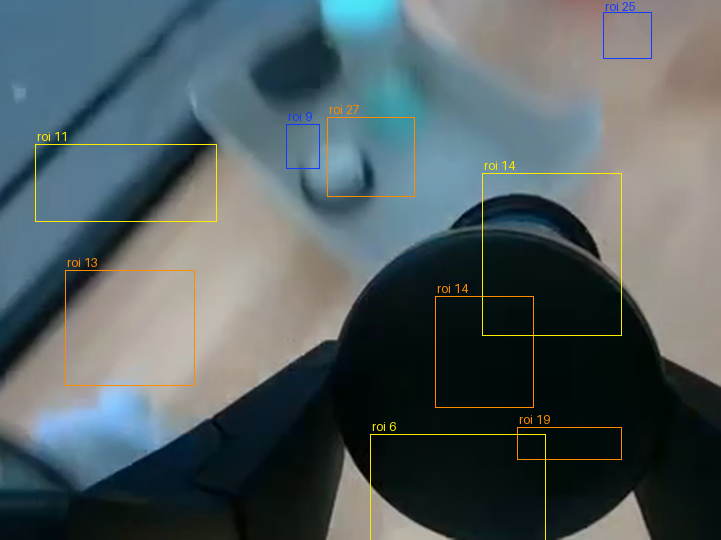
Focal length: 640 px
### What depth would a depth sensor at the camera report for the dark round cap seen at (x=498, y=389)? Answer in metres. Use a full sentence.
From the viewpoint of this photo, the dark round cap seen at (x=498, y=389) is 0.087 metres away.

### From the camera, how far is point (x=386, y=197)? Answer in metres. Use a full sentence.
The camera is separated from point (x=386, y=197) by 0.392 metres.

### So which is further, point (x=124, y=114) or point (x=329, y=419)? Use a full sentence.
Given point (x=124, y=114) and point (x=329, y=419), the farther one from the lens is point (x=124, y=114).

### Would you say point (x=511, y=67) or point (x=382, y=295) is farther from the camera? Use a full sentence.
Out of point (x=511, y=67) and point (x=382, y=295), the one further from the camera is point (x=511, y=67).

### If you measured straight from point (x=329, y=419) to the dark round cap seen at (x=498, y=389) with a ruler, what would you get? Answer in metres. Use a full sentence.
From point (x=329, y=419) to the dark round cap seen at (x=498, y=389) it is 0.024 metres.

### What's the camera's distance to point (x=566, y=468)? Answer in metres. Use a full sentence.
The camera is separated from point (x=566, y=468) by 0.086 metres.

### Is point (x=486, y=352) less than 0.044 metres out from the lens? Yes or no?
No

